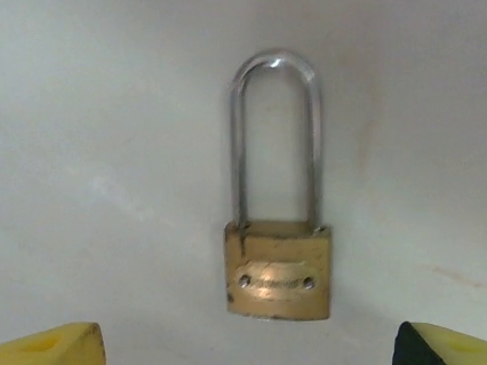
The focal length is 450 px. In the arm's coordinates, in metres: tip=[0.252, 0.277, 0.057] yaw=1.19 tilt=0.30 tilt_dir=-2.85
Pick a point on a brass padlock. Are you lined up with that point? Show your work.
Brass padlock: pixel (278, 260)
Spot straight below the gripper: (273, 281)
Gap right in the image ~ 0.001 m
Gap up in the image ~ 0.006 m
Image right, in the arm's axes = (cos(yaw), sin(yaw)) = (cos(1.19), sin(1.19)) = (0.372, 0.928)
Image up, in the arm's axes = (-sin(yaw), cos(yaw)) = (-0.928, 0.372)
Move = gap right * image right + gap up * image up = 0.001 * (0.372, 0.928) + 0.006 * (-0.928, 0.372) = (-0.005, 0.003) m
New position = tip + move = (0.252, 0.277) + (-0.005, 0.003) = (0.247, 0.280) m
Distance to move = sqrt((-0.005)**2 + 0.003**2) = 0.006 m
Lined up (within 0.02 m)? 0.006 < 0.02, so yes
